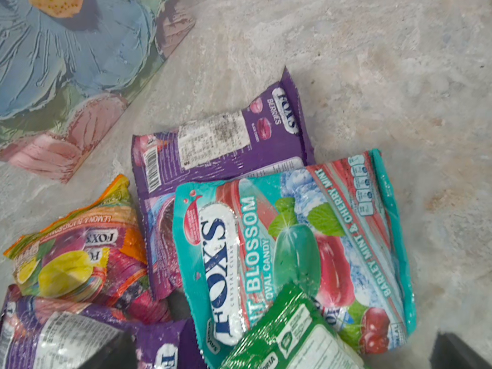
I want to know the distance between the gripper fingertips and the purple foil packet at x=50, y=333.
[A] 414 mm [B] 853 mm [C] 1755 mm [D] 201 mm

[D] 201 mm

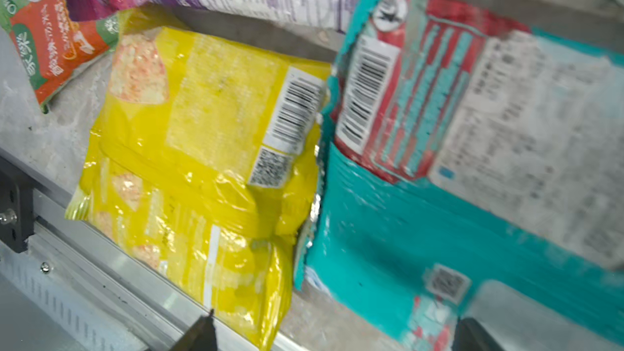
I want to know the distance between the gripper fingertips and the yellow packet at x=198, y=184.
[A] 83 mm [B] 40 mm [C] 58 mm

[A] 83 mm

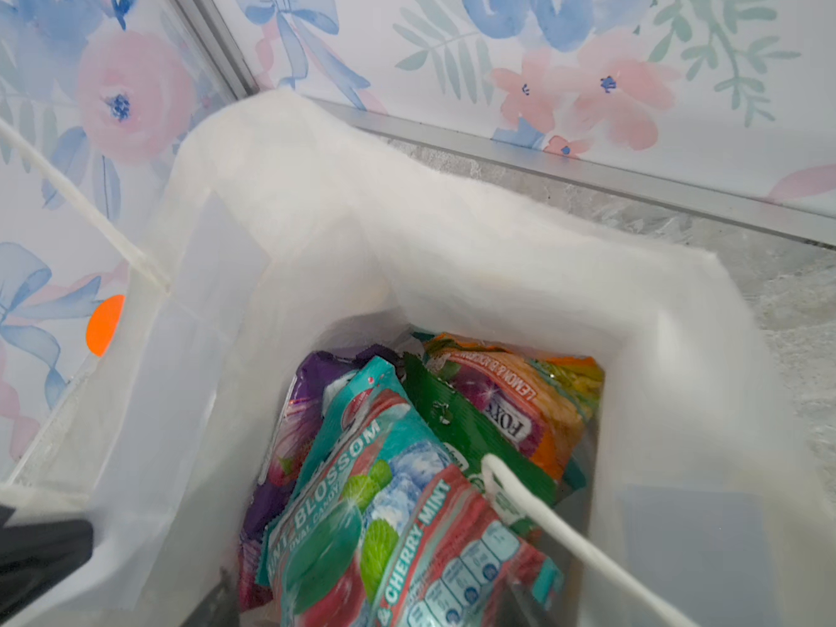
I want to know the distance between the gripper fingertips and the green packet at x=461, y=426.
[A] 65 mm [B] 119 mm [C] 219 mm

[B] 119 mm

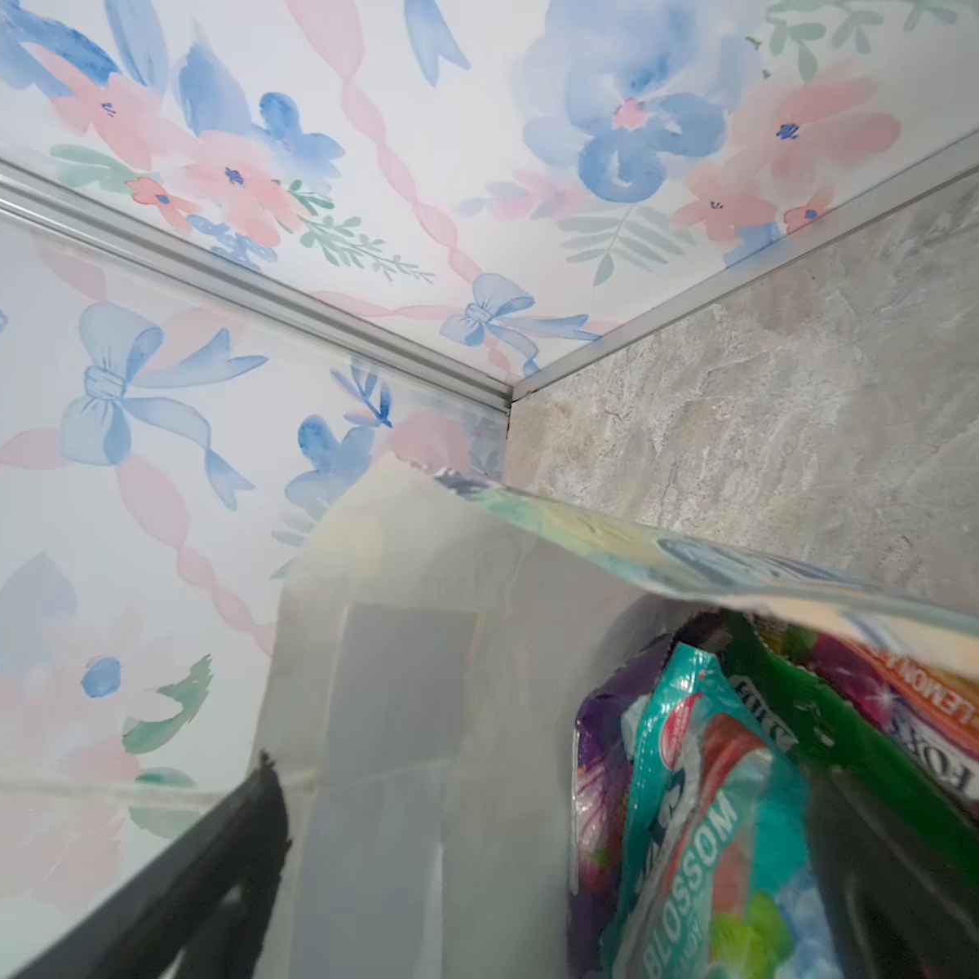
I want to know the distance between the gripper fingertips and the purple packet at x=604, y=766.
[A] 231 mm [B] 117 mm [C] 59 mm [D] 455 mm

[B] 117 mm

